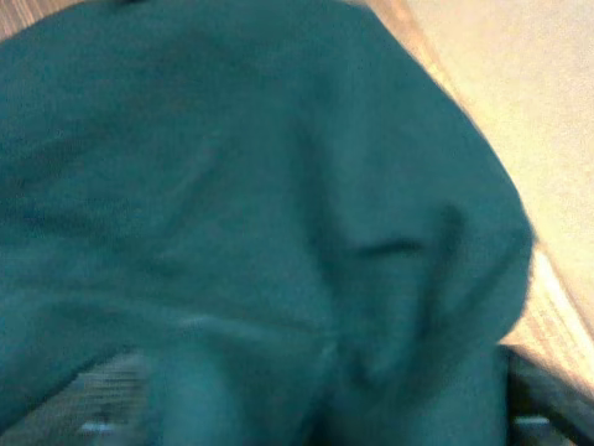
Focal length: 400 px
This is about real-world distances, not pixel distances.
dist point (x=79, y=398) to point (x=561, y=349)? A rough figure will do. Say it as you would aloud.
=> Three hundred nine millimetres.
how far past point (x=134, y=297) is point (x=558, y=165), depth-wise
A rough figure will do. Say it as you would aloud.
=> Forty-one millimetres.
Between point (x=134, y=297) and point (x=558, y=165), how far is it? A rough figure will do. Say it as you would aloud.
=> Two hundred sixty-eight millimetres.
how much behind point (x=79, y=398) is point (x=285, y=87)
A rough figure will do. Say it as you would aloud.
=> Two hundred millimetres.
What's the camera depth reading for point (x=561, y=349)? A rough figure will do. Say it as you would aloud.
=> Two hundred seventy-three millimetres.
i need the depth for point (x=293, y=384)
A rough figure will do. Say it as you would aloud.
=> Two hundred nineteen millimetres.
